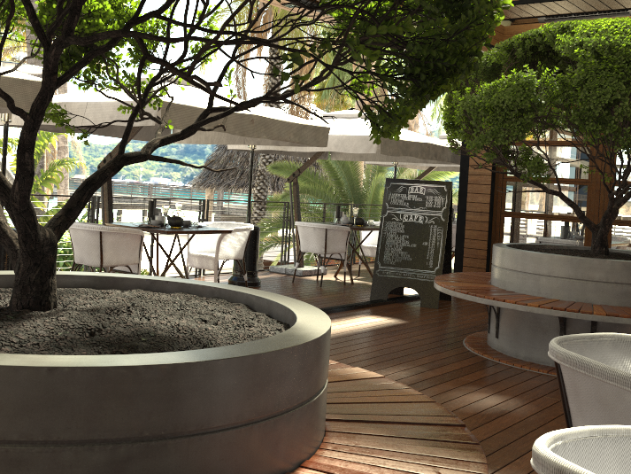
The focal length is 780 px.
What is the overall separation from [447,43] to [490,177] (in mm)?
7915

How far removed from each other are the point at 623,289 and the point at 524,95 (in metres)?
1.61

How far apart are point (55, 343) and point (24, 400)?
34 cm

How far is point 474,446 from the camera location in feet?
7.84

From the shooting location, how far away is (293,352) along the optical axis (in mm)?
2040

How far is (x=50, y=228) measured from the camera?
2.38 metres

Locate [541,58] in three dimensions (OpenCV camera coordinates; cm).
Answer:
(181, -143, 630)

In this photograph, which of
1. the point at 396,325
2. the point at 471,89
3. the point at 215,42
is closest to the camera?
the point at 215,42

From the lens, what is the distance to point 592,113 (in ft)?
17.1

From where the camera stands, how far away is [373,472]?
2.11 m

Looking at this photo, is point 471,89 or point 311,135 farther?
point 311,135

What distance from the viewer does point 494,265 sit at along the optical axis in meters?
6.65

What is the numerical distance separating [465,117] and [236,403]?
536 centimetres

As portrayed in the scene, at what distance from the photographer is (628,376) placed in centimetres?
241

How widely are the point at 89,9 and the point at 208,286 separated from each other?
4.30 ft

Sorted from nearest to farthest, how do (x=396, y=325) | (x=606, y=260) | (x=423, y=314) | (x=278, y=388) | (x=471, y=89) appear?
(x=278, y=388)
(x=606, y=260)
(x=471, y=89)
(x=396, y=325)
(x=423, y=314)

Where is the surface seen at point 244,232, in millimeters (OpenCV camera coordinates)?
(-762, -49, 8418)

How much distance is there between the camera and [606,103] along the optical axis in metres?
5.13

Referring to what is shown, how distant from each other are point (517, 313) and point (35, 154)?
10025mm

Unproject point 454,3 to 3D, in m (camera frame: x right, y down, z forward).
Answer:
(0.41, -0.68, 2.28)

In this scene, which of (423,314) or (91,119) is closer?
(91,119)

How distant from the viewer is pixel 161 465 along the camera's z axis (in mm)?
1767

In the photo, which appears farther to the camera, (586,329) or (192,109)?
(192,109)
